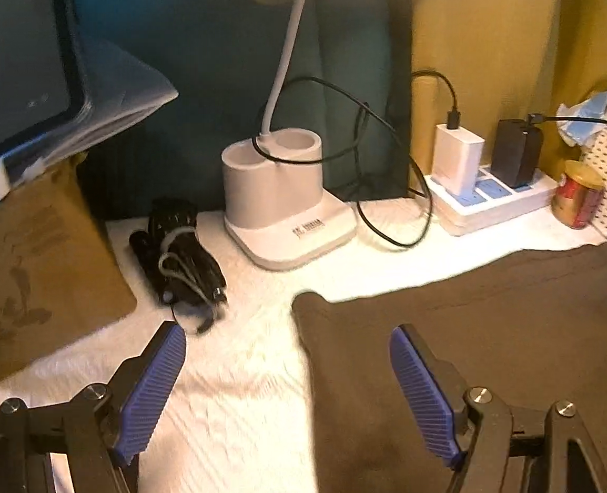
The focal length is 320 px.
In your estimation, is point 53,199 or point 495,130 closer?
point 53,199

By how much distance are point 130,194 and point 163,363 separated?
9.63 inches

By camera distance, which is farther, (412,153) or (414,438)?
(412,153)

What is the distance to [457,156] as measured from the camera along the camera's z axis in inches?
10.41

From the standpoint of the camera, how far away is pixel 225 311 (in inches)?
8.80

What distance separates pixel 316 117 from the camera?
0.882 feet

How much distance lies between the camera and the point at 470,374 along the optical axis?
0.169 meters

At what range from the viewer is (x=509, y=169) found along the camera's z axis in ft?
0.940

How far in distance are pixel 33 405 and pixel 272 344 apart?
0.185 m

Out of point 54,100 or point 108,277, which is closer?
point 54,100

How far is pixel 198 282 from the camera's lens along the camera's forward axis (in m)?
0.212

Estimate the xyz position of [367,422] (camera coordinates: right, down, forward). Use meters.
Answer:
(0.035, 0.094, 0.152)

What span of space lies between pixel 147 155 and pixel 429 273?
260 millimetres

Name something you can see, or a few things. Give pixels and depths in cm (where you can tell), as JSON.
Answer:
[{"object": "tan cushion", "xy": [12, 274], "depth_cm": 13.3}, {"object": "white desk lamp", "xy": [286, 190], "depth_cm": 26.5}, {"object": "dark brown garment", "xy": [502, 343], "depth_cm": 18.3}, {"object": "bundled black cable", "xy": [181, 253]}, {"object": "white textured cover", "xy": [233, 422], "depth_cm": 16.2}]

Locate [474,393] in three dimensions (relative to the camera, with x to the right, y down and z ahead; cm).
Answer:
(4.6, 3.9, 7.0)

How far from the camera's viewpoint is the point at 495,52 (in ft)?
0.728

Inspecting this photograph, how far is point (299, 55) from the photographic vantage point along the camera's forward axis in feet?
0.719

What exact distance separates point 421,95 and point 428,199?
10.0 cm
